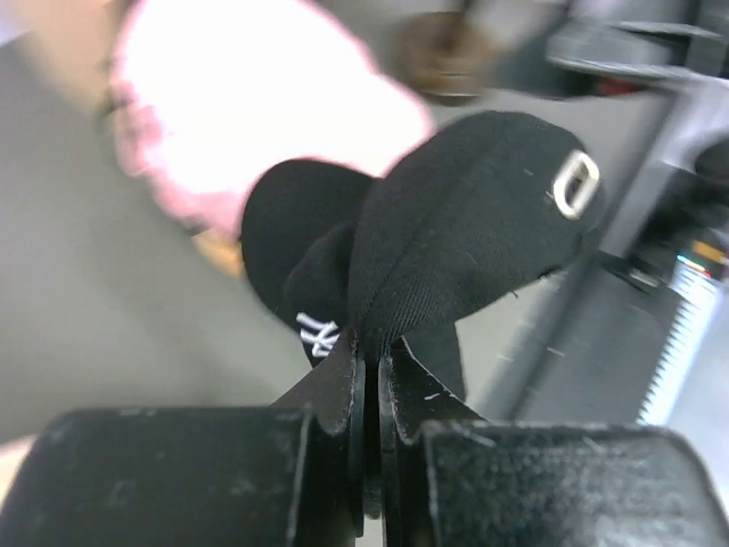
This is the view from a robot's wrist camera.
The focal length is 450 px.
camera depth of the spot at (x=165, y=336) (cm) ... 44.0
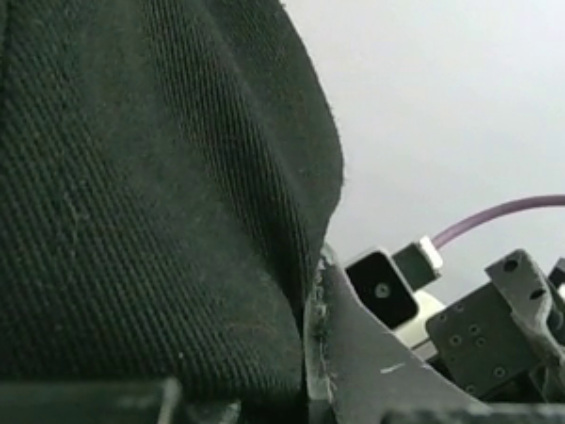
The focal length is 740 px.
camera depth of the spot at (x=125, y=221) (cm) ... 7.9
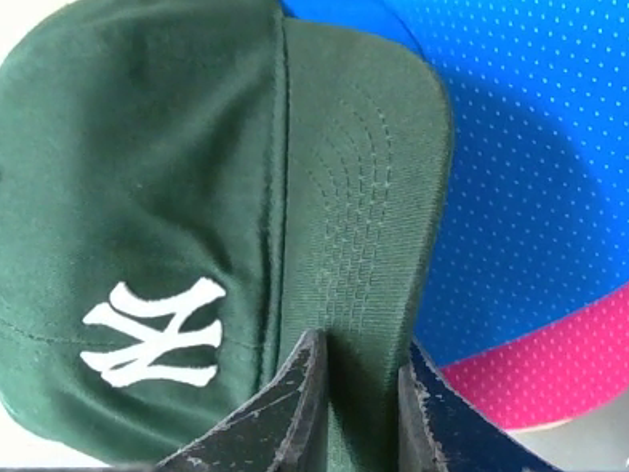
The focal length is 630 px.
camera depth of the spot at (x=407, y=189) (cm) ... 14.2
